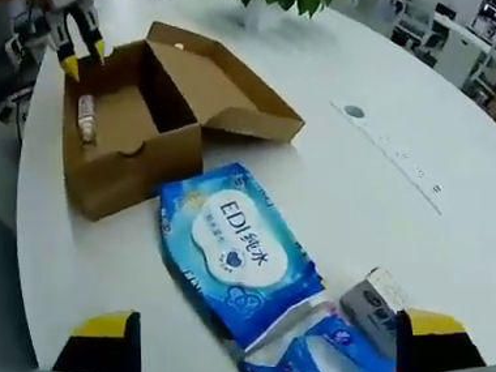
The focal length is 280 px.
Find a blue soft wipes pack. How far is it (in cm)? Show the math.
Position in the image: (232, 246)
Endpoints: (188, 280), (277, 212)
Apparent size = sqrt((277 - 188)**2 + (280 - 212)**2) = 112 px
Real size ~ 11.2 cm
Depth = focal length * real size / apparent size = 280 * 11.2 / 112 = 28.0 cm
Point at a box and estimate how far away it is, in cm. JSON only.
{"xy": [169, 85], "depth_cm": 34.3}
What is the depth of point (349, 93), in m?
0.541
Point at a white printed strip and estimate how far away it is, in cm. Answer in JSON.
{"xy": [387, 144], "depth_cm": 45.0}
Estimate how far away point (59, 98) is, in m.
0.425
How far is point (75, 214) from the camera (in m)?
0.287
